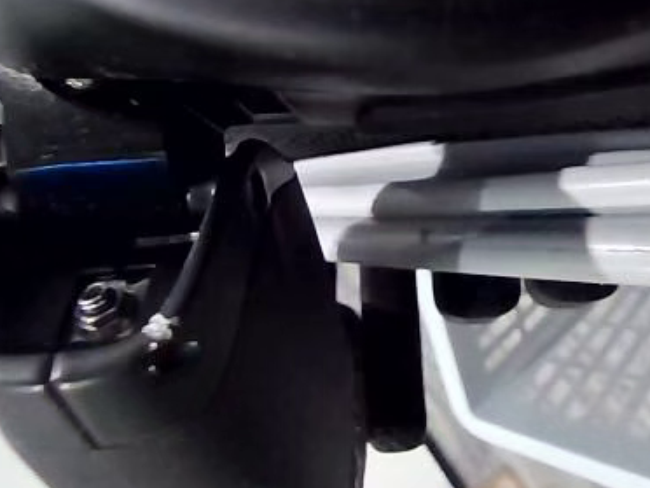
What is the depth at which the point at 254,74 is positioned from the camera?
0.055 metres

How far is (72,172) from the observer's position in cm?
6.4

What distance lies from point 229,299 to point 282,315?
0.012 meters

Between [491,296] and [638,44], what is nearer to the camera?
[638,44]

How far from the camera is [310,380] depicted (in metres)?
0.077

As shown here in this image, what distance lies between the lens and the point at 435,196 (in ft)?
0.292

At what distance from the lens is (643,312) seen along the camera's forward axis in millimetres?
290

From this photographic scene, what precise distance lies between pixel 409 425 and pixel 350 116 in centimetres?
8.1

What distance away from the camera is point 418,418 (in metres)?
0.122

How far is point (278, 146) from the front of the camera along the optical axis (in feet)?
0.284

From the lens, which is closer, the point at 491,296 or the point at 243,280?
the point at 243,280

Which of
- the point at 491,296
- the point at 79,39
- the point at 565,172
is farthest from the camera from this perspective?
the point at 491,296

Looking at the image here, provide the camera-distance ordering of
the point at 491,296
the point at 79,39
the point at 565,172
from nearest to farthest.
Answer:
1. the point at 79,39
2. the point at 565,172
3. the point at 491,296

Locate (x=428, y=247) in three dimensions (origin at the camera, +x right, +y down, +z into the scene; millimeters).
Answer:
(18, 1, 88)

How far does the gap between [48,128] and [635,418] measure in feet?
0.904

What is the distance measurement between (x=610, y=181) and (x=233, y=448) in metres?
0.060

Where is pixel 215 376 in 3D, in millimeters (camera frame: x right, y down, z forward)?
(-12, 14, 58)

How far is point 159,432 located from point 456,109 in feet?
0.166

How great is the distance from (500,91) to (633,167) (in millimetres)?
23

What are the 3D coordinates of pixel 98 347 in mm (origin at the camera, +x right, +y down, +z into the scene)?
(-22, 10, 53)

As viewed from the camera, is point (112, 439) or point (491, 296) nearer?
point (112, 439)

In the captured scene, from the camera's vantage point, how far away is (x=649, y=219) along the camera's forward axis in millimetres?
67

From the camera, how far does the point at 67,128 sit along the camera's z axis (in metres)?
0.064
